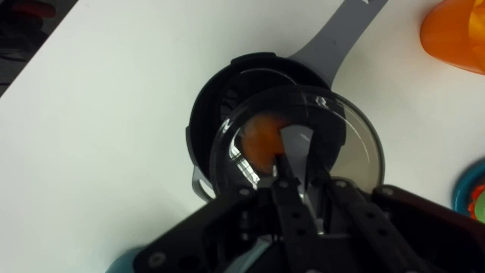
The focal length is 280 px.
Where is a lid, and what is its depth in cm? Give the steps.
Location: (297, 120)
Opposite edges: (214, 139), (377, 138)
Apparent span = sqrt((377 - 214)^2 + (139 - 138)^2) = 163 px
Actual span ≈ 10.5 cm
Depth = focal length * actual span / apparent span = 280 * 10.5 / 163 = 18.0 cm
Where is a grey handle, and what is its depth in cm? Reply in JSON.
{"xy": [322, 54], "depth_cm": 26.7}
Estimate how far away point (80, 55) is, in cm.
27.8
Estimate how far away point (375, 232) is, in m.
0.089
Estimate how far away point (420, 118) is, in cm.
28.0
